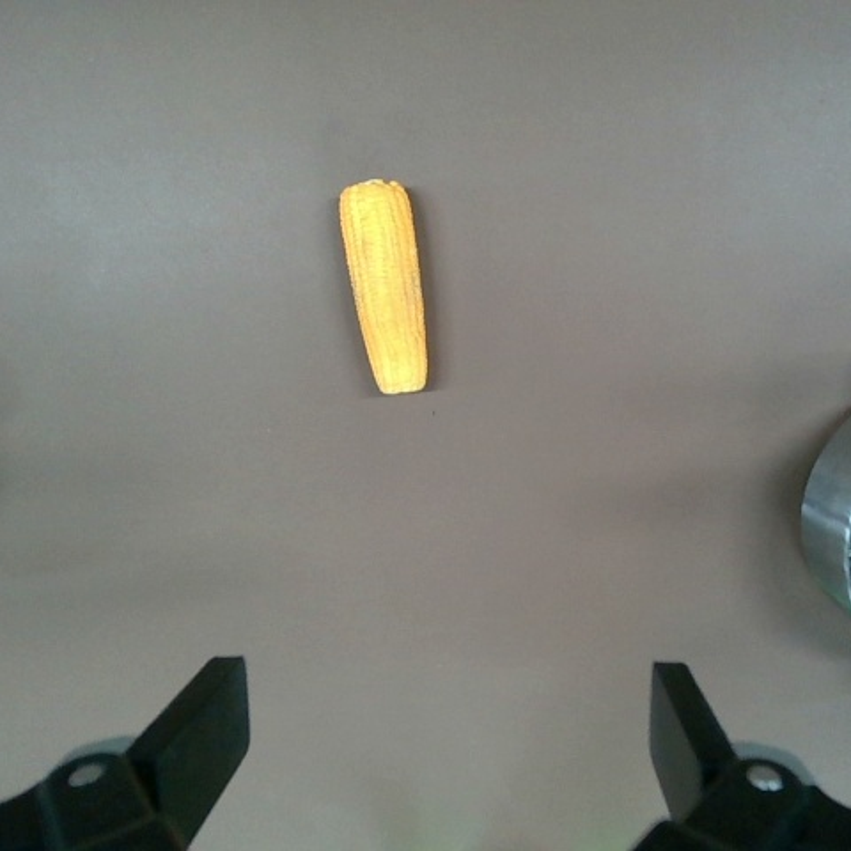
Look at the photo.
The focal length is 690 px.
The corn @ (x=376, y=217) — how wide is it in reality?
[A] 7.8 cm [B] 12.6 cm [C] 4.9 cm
C
